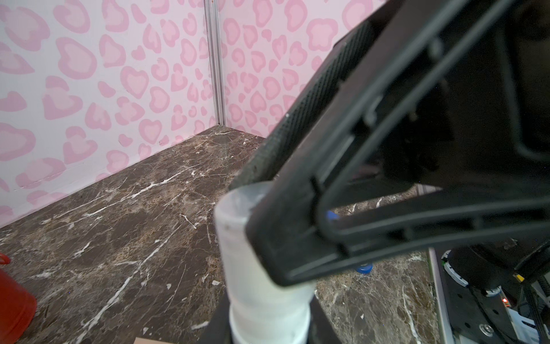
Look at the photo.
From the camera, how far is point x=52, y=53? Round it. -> 0.38 m or so.
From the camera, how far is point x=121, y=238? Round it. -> 0.35 m or so.
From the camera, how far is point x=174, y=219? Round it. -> 0.39 m or so.
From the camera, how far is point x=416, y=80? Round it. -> 0.04 m or so.
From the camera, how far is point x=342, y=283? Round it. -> 0.30 m or so.
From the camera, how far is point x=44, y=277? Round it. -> 0.29 m or so.
